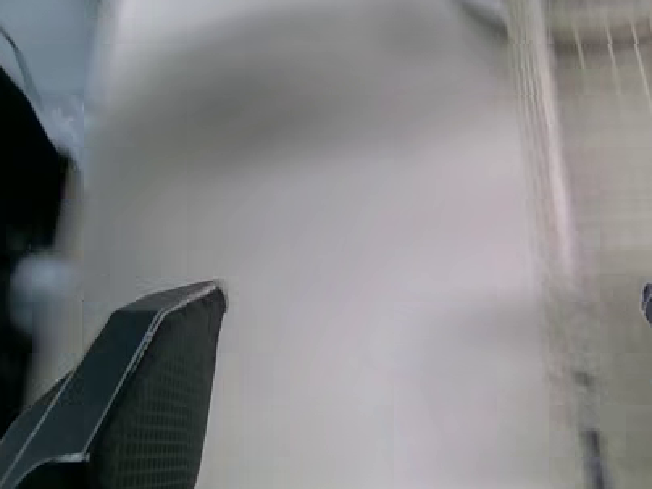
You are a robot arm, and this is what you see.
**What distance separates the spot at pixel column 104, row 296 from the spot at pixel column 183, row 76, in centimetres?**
12.2 centimetres.

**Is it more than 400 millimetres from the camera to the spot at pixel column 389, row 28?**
No.

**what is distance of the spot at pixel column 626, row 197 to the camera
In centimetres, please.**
24.1 centimetres.

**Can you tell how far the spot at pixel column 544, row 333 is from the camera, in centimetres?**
22.2 centimetres.

